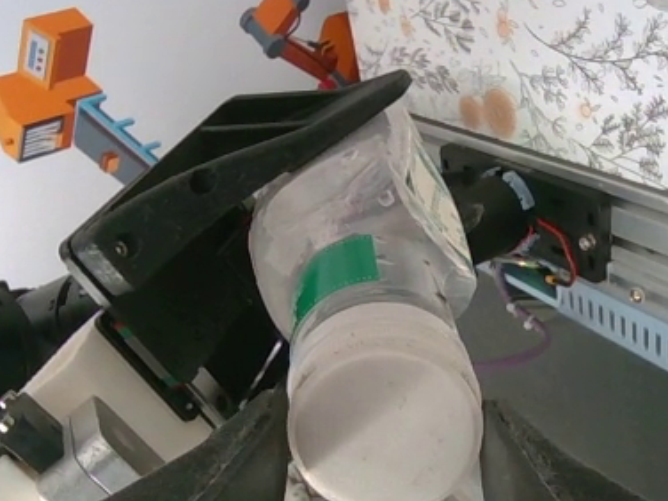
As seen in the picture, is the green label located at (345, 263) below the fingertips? no
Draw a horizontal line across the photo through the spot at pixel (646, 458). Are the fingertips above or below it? above
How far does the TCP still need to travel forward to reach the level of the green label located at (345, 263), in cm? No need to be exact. 4
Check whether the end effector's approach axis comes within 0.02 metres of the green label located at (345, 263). yes
